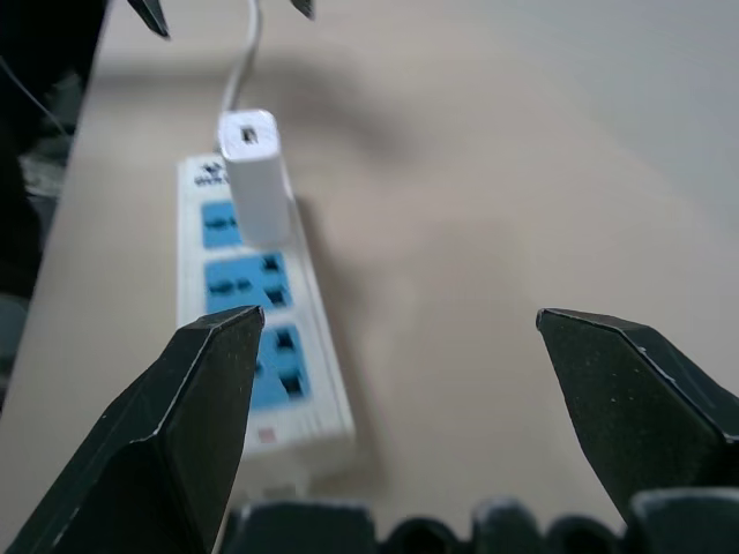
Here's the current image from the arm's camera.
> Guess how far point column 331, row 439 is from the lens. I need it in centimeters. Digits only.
14.5
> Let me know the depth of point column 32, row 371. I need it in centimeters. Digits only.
17.4
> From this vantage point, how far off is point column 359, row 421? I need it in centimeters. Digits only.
16.7
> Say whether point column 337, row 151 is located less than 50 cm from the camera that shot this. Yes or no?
yes
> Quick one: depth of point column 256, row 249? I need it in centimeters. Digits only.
19.5
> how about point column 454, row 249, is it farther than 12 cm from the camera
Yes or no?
yes
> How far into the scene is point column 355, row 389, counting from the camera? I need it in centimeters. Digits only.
17.6
